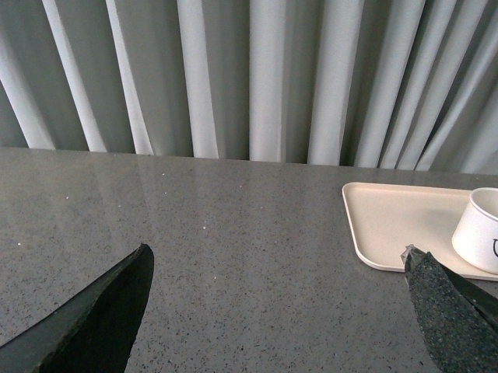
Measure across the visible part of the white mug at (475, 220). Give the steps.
Real span ≈ 10.5 cm
Edge pixels: (475, 189), (475, 266)
Span in pixels = 266 - 189 = 77 px
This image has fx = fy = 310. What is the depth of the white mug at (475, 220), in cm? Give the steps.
Distance from the camera = focal length × real span / span in pixels = 310 × 10.5 / 77 = 42.3 cm
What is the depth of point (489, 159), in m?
0.643
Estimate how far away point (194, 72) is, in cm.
59.7
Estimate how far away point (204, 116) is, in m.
0.649
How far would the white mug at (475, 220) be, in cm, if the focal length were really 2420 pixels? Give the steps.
Distance from the camera = focal length × real span / span in pixels = 2420 × 10.5 / 77 = 330.0 cm
